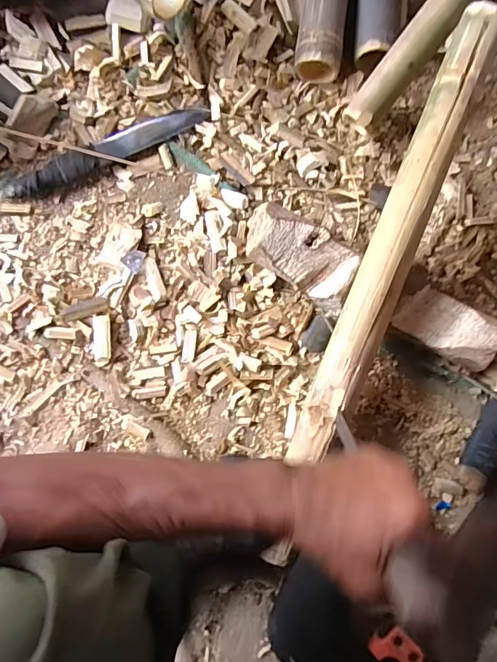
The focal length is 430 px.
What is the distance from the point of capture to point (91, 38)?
1.840ft

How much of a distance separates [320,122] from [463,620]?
663 millimetres

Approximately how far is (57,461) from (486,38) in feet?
1.76

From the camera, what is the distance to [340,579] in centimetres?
30.1

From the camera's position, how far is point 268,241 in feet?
1.65

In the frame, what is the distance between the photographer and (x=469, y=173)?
1.847 ft

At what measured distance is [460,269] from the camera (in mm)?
563

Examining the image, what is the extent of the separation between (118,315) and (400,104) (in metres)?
0.47

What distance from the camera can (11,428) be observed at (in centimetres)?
55.1

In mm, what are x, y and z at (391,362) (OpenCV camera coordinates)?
(188, 41, 561)

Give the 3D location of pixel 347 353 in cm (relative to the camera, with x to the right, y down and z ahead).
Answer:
(11.1, 2.4, 47.8)

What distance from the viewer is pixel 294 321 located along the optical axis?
0.56 meters

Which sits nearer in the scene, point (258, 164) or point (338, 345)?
point (338, 345)

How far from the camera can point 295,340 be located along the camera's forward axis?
55.8 cm

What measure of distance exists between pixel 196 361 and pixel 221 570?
25.3cm

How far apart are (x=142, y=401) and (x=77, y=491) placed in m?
0.27

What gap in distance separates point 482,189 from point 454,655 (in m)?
0.59

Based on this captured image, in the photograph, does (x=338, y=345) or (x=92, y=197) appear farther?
(x=92, y=197)

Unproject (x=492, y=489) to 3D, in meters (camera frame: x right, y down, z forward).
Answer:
(0.315, 0.204, 0.549)

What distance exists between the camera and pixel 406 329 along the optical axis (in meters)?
0.52

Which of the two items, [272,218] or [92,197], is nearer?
[272,218]
